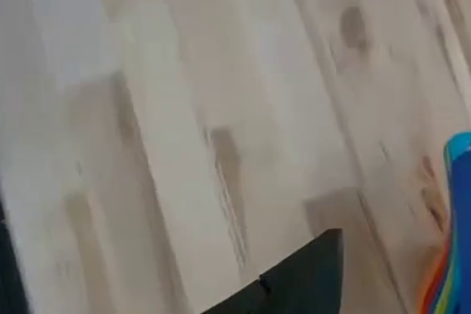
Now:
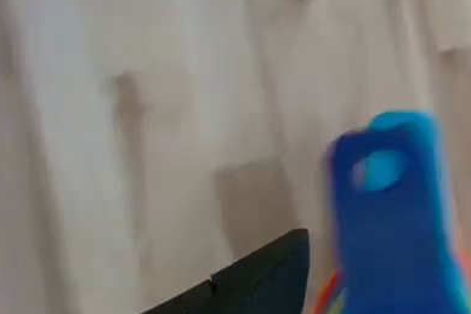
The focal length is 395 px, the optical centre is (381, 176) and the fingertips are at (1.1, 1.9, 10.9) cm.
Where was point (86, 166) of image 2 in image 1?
[195, 208]
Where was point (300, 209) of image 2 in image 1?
[381, 225]
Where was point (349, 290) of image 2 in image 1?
[460, 283]
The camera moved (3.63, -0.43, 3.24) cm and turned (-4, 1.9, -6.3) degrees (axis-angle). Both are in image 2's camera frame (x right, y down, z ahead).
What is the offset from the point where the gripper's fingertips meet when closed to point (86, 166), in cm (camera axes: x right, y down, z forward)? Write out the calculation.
Match in image 1: (195, 208)
Lens distortion: small
Corrected for the turn = (195, 208) rotated by (4, -1.9, 6.3) degrees = (178, 159)
Shift in x = 178 - 86 = 92 px
Pixels from centre = 178 - 381 = -203 px
Depth = (focal length × move right - pixels from centre × move ahead) / shift = (395 × 3.63 - (-203) × 3.24) / 92 = (1433.85 - (-657.72)) / 92 = 2091.57 / 92 = 22.7 cm
Right of the camera ≈ -17.2 cm
Down from the camera ≈ -0.6 cm
From the fingertips = (right, down, depth) - fingertips = (-17.2, -0.6, 22.7) - (1.1, 1.9, 10.9) = (-18.3, -2.5, 11.8) cm
Would the fingertips close on that exact spot? no
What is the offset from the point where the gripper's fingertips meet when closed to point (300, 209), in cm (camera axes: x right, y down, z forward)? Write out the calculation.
Match in image 1: (381, 225)
Lens distortion: small
Corrected for the turn = (381, 225) rotated by (4, -1.9, 6.3) degrees = (364, 196)
Shift in x = 364 - 300 = 64 px
Pixels from centre = 364 - 381 = -17 px
Depth = (focal length × move right - pixels from centre × move ahead) / shift = (395 × 3.63 - (-17) × 3.24) / 64 = (1433.85 - (-55.08)) / 64 = 1488.93 / 64 = 23.3 cm
Right of the camera = (x - centre x) × depth / focal length = (300 - 381) × 23.3 / 395 = -4.8 cm
Down from the camera = (y - centre y) × depth / focal length = (209 - 176) × 23.3 / 395 = 1.9 cm
From the fingertips = (right, down, depth) - fingertips = (-4.8, 1.9, 23.3) - (1.1, 1.9, 10.9) = (-5.9, 0.0, 12.4) cm
Would the fingertips close on that exact spot? no
